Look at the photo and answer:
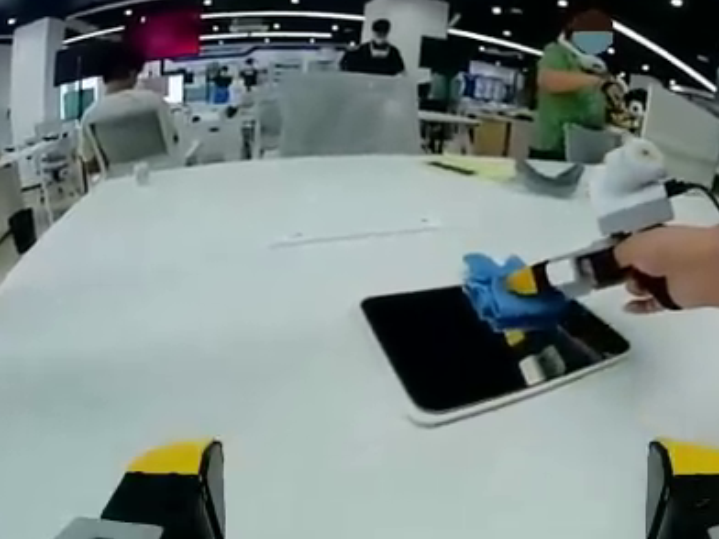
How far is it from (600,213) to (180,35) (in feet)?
9.580

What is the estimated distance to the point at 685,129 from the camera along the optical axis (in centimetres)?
94.9

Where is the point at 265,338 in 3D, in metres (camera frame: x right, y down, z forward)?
(-0.084, 0.059, 0.331)

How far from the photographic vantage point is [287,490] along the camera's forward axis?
0.653ft

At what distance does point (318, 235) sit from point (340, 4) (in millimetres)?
6663

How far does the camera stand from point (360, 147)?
115.5 cm

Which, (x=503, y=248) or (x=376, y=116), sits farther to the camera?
(x=376, y=116)

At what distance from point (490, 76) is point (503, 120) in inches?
68.73

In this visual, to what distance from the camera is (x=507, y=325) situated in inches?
13.39

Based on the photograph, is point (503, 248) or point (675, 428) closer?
point (675, 428)

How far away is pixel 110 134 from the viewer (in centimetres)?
146.4

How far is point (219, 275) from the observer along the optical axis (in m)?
0.433

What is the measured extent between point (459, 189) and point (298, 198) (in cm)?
34.8

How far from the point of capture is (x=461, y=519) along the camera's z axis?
0.587 feet

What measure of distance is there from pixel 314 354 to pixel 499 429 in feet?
0.515

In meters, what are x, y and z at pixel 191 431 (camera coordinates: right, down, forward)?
(-0.119, 0.109, 0.234)

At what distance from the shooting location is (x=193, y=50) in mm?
2265

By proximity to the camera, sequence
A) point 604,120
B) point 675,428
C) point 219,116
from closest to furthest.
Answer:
point 675,428 < point 604,120 < point 219,116

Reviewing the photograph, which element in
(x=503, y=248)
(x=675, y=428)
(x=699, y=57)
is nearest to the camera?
(x=675, y=428)

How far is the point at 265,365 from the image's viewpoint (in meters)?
0.300

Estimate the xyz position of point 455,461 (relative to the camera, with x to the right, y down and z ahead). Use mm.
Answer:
(57, 120, 217)

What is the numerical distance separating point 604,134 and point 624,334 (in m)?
1.510

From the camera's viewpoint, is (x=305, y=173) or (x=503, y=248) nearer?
(x=503, y=248)
